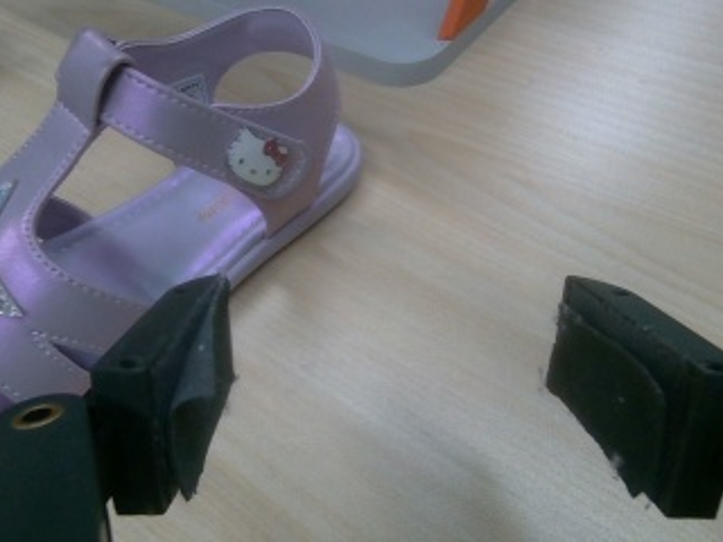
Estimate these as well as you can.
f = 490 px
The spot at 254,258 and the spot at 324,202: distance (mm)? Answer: ~34 mm
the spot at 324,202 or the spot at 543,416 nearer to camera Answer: the spot at 543,416
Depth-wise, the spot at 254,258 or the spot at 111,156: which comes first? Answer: the spot at 254,258
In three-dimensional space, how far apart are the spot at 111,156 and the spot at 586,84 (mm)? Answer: ~218 mm
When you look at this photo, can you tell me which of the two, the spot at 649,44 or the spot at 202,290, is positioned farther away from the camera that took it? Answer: the spot at 649,44
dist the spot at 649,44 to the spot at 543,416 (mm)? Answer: ~213 mm
